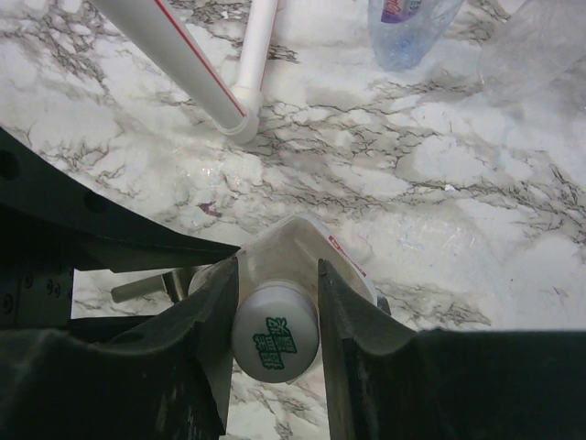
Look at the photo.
Robot, how far are your fingertips from the white cap at (276, 332)?
A: 4 cm
B: 2 cm
C: 7 cm
Answer: A
